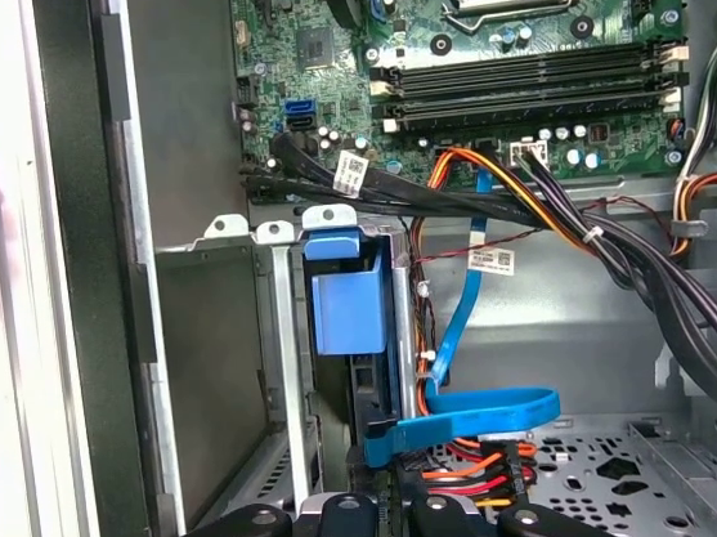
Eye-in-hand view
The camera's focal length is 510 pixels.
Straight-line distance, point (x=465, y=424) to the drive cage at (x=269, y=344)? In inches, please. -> 7.1 inches
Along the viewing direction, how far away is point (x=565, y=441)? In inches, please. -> 11.7 inches
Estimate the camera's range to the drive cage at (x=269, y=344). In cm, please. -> 32.7 centimetres
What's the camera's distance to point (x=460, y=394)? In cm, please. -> 22.0 centimetres
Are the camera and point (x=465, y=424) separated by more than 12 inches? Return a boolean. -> false
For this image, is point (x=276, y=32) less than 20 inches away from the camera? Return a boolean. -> true
